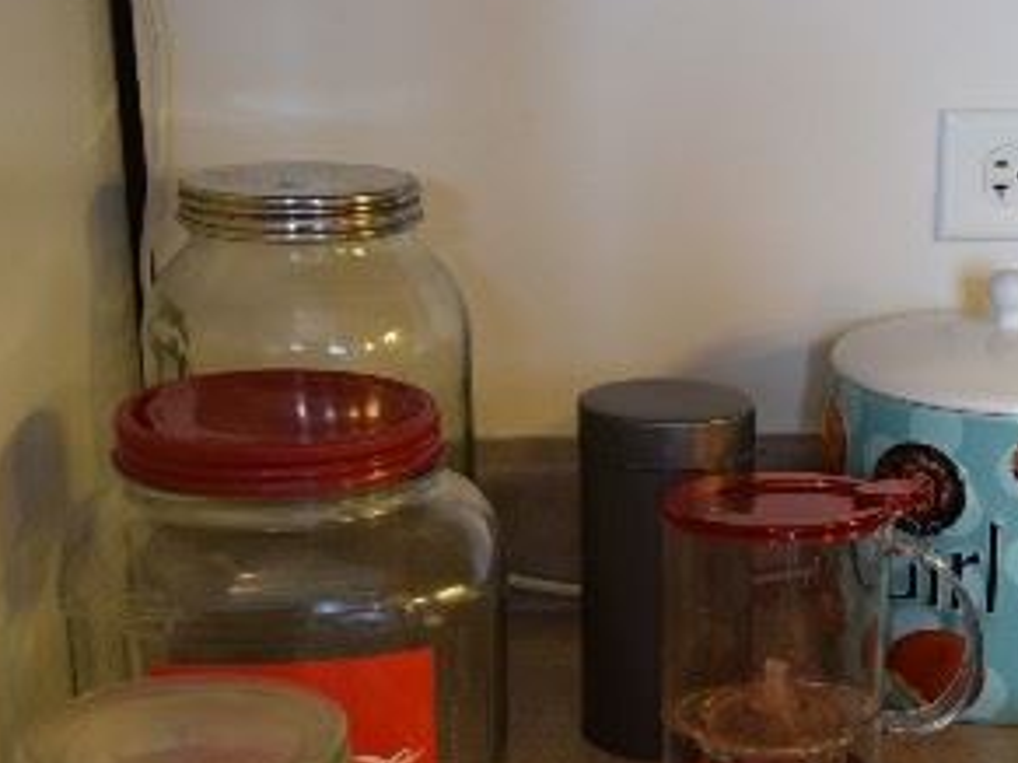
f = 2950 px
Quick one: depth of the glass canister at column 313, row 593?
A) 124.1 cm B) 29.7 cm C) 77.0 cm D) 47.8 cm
A) 124.1 cm
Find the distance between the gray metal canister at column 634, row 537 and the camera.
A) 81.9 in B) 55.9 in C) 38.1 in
B) 55.9 in
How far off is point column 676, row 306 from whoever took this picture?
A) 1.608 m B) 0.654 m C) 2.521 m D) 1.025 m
A) 1.608 m
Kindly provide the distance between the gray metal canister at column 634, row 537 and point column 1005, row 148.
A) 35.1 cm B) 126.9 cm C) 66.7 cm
A) 35.1 cm
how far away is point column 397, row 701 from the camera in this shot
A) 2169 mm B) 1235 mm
B) 1235 mm
